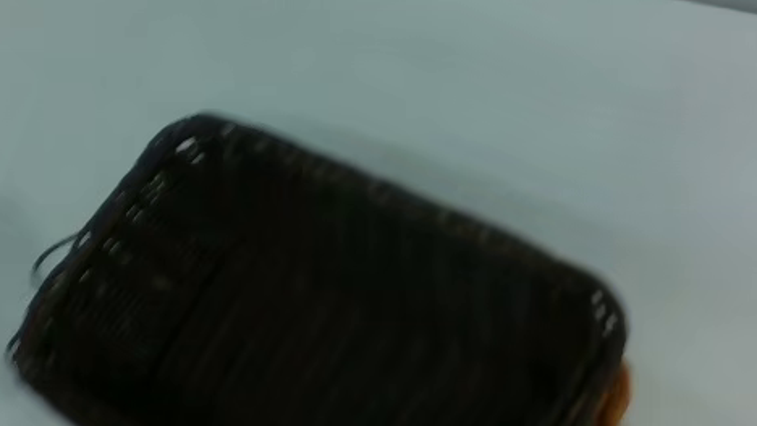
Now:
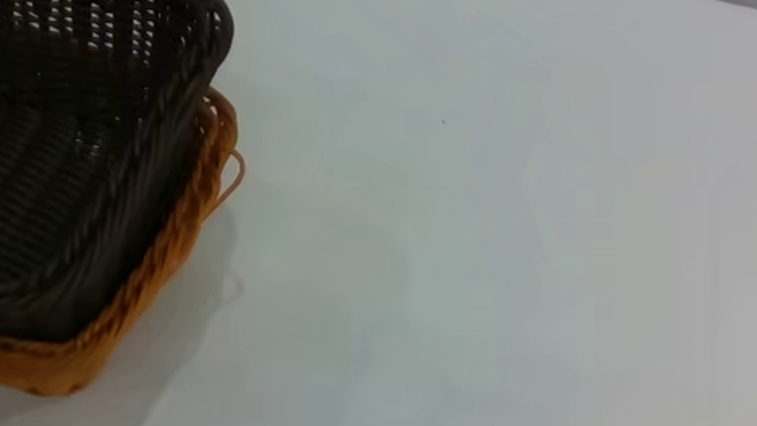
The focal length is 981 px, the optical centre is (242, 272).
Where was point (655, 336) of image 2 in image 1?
out of view
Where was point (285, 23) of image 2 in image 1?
[705, 178]
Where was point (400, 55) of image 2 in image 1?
out of view
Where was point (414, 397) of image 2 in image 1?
out of view
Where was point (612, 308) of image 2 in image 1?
out of view
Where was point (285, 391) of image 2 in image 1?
out of view
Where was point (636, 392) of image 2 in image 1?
out of view
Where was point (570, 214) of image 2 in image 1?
out of view
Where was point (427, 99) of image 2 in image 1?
out of view
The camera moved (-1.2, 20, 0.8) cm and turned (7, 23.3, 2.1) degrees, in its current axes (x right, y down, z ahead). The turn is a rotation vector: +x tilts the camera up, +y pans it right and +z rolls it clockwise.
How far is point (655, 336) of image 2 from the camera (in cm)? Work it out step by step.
In image 1: out of view, so can't triangulate
Estimated depth ≈ 57.2 cm
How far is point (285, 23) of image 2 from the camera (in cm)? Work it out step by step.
In image 1: (705, 178)
Lens distortion: small
With the camera's turn undone = (705, 178) rotated by (-7, -23.3, -2.1) degrees = (273, 295)
Disparity in y = 295 − 23 = 272 px
Pixels from centre = 295 − 272 = 23 px
Depth = (focal length × move down − pixels from centre × move ahead) / disparity = (981 × 20 − 23 × 0.8) / 272 = (19620 − 18.4) / 272 = 19601.6 / 272 = 72.1 cm
